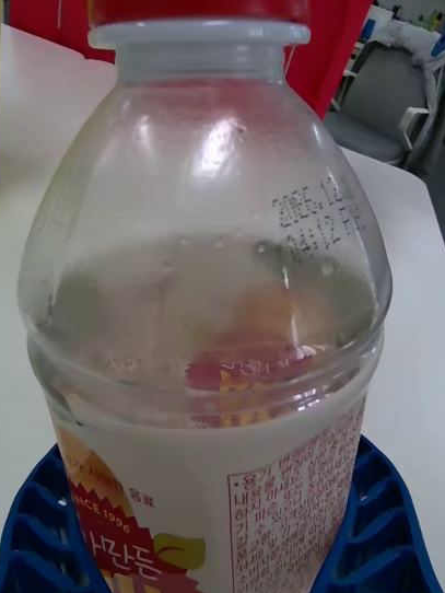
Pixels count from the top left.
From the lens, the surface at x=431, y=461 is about 26 centimetres away.
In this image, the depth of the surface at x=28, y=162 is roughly 40 centimetres.
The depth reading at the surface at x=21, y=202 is 35 centimetres.
